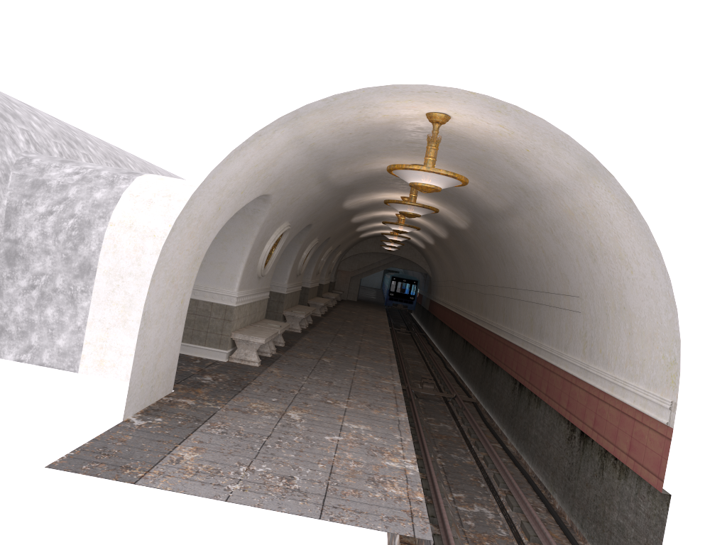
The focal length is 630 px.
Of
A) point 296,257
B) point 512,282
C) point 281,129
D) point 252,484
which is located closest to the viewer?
point 252,484

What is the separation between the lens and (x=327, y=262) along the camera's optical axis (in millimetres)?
28809

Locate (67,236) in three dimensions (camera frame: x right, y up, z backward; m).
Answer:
(-3.89, 0.47, -8.28)

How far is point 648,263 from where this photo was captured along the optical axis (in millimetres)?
6817

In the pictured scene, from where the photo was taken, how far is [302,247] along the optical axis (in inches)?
666

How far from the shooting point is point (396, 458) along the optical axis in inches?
275

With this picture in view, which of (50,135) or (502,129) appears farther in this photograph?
(50,135)

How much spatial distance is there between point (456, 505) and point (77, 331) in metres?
5.81

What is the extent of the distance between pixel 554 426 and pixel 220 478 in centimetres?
674

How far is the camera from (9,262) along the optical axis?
826 cm

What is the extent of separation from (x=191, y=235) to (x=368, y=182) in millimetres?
6515

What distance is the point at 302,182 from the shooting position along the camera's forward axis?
10.4m

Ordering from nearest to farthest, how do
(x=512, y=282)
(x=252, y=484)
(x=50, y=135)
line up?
(x=252, y=484)
(x=50, y=135)
(x=512, y=282)

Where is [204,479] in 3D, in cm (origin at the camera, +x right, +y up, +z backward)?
(-136, -177, -538)

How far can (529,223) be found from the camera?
10577 millimetres

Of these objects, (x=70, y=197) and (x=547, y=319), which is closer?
(x=70, y=197)

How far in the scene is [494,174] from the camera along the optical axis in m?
9.72

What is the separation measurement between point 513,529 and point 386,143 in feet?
18.9

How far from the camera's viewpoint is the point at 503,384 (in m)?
14.8

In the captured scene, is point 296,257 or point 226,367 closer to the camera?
point 226,367

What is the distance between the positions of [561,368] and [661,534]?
391 cm

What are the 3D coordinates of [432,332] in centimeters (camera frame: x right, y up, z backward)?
(358, -314, -3291)

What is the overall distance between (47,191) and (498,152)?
20.0ft
